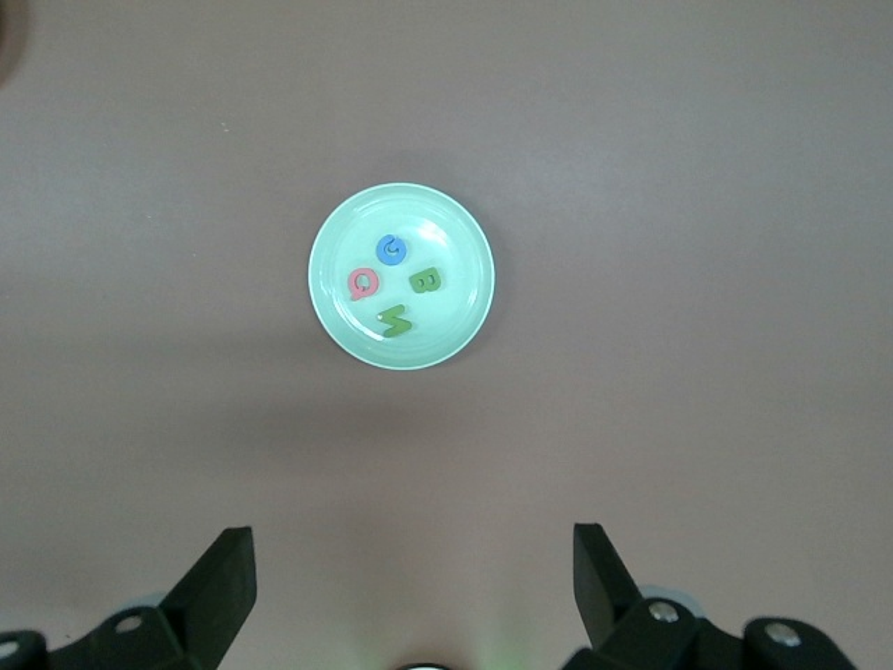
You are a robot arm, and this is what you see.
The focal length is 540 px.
width of the mint green plate near <401, 258> in scene - 19.8 cm
distance from camera to the mint green plate near <401, 258> - 59.1 cm
